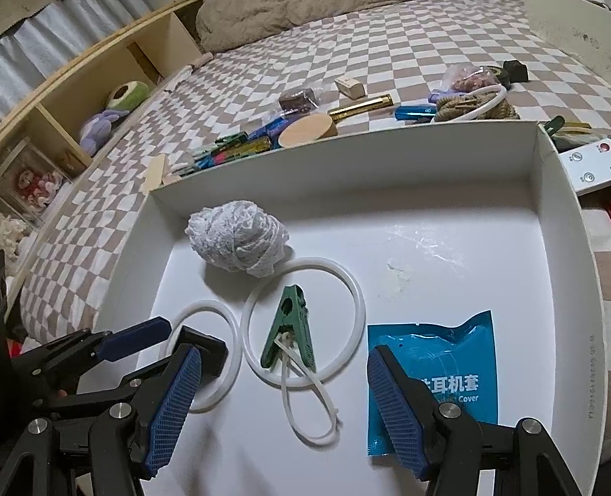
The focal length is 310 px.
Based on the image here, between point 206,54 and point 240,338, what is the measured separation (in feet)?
3.81

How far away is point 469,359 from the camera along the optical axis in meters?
0.12

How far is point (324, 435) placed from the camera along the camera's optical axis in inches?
5.26

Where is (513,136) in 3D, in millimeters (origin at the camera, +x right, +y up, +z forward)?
(122, 67, 140)

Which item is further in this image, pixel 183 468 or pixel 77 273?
pixel 77 273

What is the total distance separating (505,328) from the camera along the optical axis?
13.1 cm

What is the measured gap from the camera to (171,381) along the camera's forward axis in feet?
0.28

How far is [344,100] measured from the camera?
376 mm

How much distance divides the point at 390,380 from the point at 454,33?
61.3 cm

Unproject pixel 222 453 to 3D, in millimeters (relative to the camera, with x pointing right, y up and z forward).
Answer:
(-50, -127, 154)

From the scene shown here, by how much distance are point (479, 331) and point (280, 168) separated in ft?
0.54

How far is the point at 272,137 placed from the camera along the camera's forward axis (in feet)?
1.21

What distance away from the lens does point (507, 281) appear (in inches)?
5.61

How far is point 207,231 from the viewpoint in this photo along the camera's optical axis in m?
0.20

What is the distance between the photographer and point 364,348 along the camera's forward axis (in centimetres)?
15.8

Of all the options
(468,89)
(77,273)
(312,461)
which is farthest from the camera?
(77,273)

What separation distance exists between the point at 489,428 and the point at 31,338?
648 millimetres

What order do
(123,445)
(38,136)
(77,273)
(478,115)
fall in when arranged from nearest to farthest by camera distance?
(123,445), (478,115), (77,273), (38,136)

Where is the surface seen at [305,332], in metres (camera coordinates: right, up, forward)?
(0.001, -0.048, 0.168)

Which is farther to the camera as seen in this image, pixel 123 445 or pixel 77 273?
pixel 77 273

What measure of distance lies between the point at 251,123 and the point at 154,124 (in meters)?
0.42

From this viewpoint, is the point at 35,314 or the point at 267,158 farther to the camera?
the point at 35,314

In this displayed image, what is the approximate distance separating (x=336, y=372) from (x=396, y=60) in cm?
46.7
